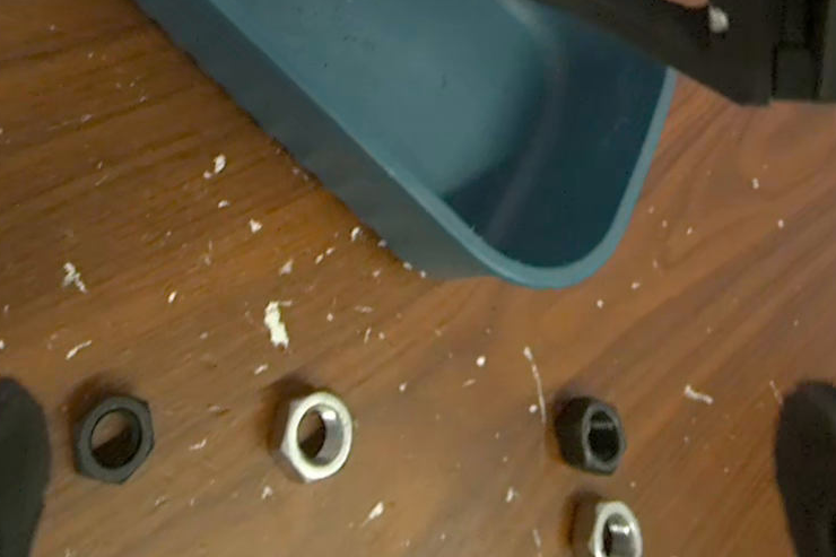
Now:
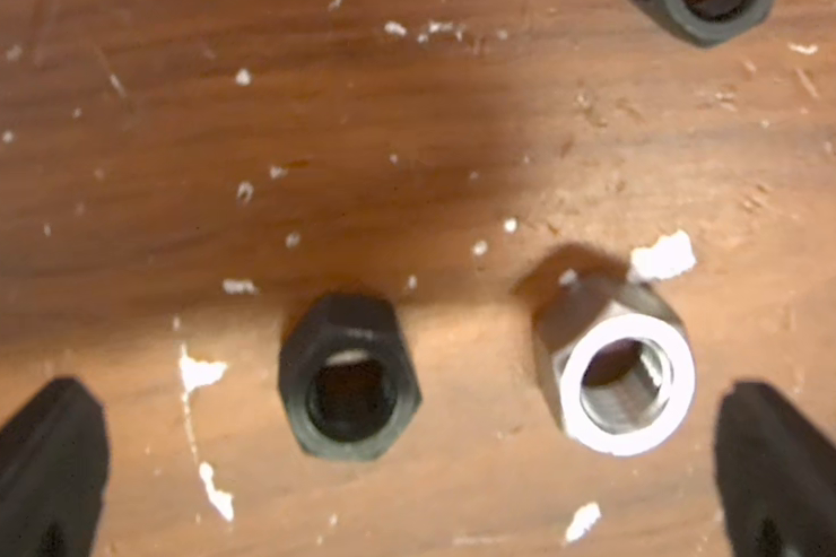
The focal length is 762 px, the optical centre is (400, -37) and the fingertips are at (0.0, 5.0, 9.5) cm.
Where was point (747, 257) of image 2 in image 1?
out of view
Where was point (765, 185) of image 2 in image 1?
[204, 541]
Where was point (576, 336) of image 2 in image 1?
out of view
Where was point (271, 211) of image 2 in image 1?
out of view
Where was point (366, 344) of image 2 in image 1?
out of view
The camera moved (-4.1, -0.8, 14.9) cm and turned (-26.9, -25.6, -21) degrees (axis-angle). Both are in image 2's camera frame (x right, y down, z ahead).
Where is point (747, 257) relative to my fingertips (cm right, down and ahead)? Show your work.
In image 1: out of view, so can't triangulate
Depth ≈ 13.8 cm
Right of the camera ≈ 6.3 cm
Down from the camera ≈ 4.9 cm
From the fingertips = (right, down, depth) - fingertips = (6.3, 4.9, 13.8) - (0.0, 5.0, 9.5) = (6.3, -0.1, 4.3) cm
Is that point where the fingertips would close? no
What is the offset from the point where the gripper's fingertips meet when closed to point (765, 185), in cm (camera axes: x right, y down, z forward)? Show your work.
In image 1: (204, 541)
Lens distortion: small
Without the rotation = (204, 541) rotated by (26.9, 25.6, 21) degrees = (457, 65)
Disparity in x = 457 - 765 = -308 px
Pixels from centre = 457 - 400 = 57 px
Depth = (focal length × move right - pixels from centre × move ahead) / disparity = (762 × (-4.1) - 57 × 14.9) / (-308) = (-3124.2 - 849.3) / (-308) = -3973.5 / (-308) = 12.9 cm
Right of the camera ≈ 6.2 cm
Down from the camera ≈ 3.5 cm
From the fingertips = (right, down, depth) - fingertips = (6.2, 3.5, 12.9) - (0.0, 5.0, 9.5) = (6.2, -1.5, 3.4) cm
Is that point where the fingertips would close? no
